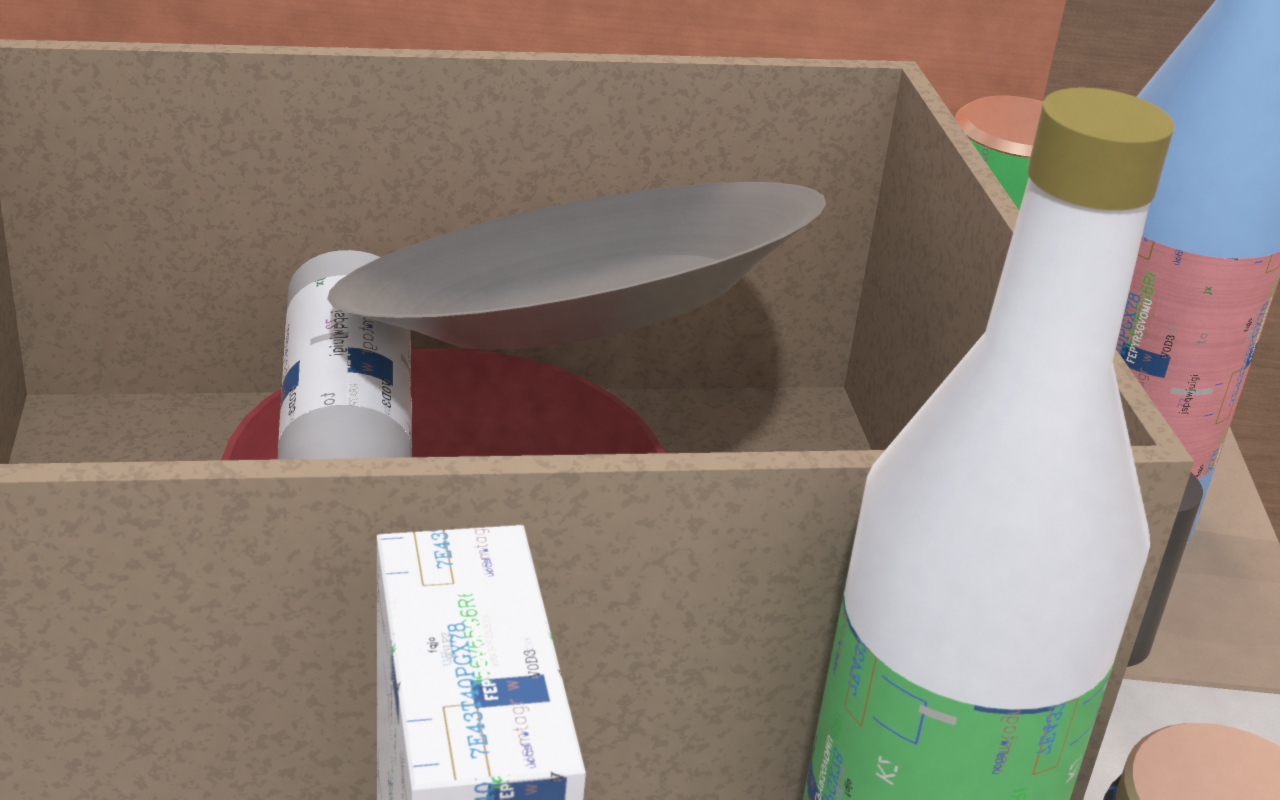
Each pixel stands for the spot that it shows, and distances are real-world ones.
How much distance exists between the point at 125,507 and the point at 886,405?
399mm

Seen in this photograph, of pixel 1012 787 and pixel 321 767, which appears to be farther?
pixel 321 767

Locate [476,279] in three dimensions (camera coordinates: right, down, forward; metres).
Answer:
(-0.066, -0.049, 0.692)

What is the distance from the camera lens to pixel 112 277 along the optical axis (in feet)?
2.44

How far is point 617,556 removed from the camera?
1.623ft

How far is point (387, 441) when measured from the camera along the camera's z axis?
627 millimetres

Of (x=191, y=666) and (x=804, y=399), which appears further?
(x=804, y=399)

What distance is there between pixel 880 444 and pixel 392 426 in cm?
24.9

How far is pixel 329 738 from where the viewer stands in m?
0.52

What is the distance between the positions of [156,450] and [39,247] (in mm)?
100

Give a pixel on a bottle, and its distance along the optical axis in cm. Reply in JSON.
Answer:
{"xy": [1006, 506], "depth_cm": 42.0}

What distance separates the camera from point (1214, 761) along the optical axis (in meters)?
0.51

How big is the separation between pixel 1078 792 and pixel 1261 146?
0.25 meters

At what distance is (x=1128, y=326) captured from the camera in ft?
2.27

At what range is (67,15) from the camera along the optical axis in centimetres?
120.8

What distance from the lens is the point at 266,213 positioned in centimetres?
73.8

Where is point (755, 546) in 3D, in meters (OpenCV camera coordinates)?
(0.034, 0.043, 0.500)

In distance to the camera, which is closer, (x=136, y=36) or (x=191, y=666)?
(x=191, y=666)
